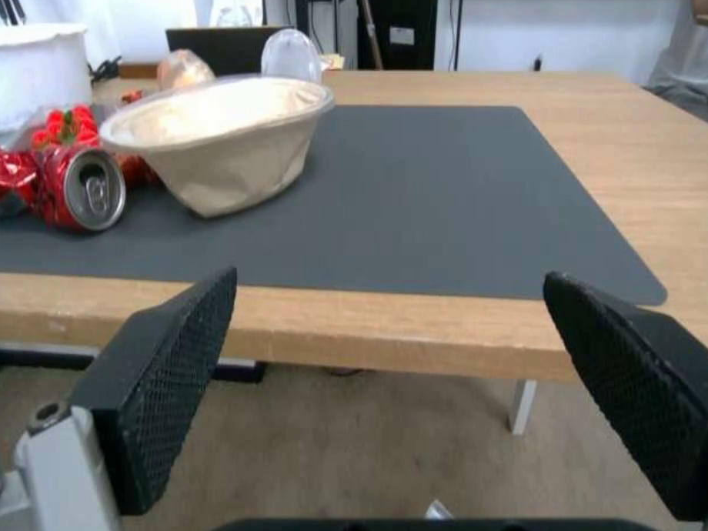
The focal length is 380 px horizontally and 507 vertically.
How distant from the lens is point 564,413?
1084 mm

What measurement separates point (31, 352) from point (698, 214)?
1638mm

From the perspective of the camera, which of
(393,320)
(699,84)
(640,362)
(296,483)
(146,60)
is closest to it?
(640,362)

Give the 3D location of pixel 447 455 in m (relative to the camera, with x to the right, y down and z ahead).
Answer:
(0.249, 0.382, 1.003)

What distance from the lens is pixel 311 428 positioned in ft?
3.505

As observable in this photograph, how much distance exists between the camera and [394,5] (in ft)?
8.110

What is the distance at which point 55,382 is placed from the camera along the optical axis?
3.925 ft

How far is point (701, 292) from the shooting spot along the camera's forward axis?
22.7 centimetres

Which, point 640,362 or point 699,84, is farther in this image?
point 699,84

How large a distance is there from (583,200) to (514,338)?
17.1 centimetres

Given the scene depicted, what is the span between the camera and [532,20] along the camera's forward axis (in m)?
2.523

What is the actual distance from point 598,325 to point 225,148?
0.264 m

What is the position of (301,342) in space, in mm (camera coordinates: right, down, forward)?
(-32, 35, 224)

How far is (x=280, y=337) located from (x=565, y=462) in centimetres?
103.0

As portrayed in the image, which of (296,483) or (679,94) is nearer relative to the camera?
(296,483)

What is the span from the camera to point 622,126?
1.489 feet

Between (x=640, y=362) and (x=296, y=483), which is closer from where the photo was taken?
(x=640, y=362)

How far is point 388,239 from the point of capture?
0.291 metres

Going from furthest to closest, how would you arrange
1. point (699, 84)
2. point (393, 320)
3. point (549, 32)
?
1. point (549, 32)
2. point (699, 84)
3. point (393, 320)

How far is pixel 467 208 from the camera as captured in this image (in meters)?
0.319

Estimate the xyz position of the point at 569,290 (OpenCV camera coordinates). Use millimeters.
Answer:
(62, 5, 107)

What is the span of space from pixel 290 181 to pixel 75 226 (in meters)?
0.180

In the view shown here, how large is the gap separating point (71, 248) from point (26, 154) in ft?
0.235
